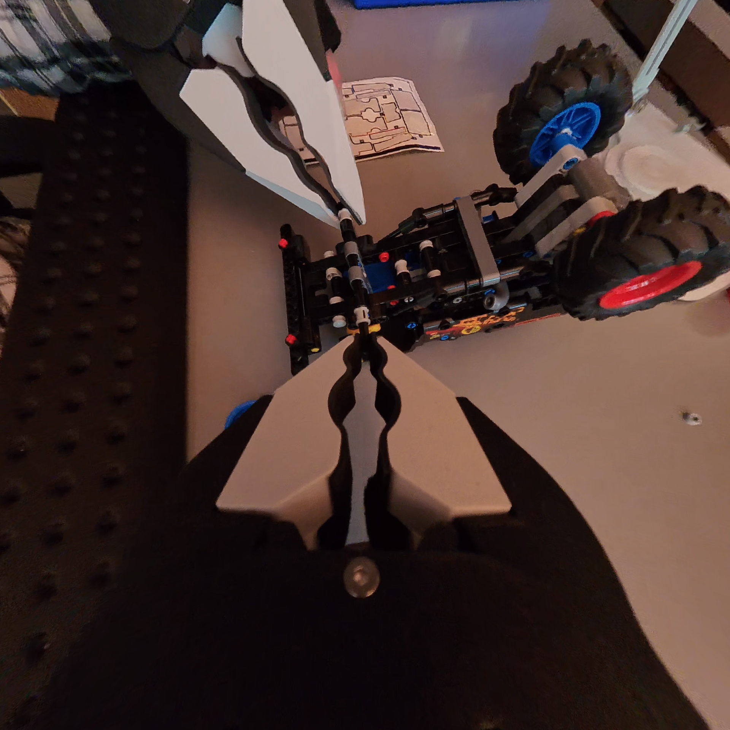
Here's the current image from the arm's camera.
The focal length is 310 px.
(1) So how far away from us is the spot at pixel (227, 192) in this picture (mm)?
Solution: 252 millimeters from the camera.
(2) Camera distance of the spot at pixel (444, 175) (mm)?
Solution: About 273 millimeters.
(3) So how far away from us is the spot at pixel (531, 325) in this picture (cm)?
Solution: Depth: 22.2 centimeters.
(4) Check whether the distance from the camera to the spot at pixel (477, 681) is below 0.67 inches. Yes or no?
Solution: no
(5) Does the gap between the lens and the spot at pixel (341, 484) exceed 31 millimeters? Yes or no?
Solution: yes
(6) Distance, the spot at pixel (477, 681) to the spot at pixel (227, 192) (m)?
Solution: My estimate is 0.308 meters.
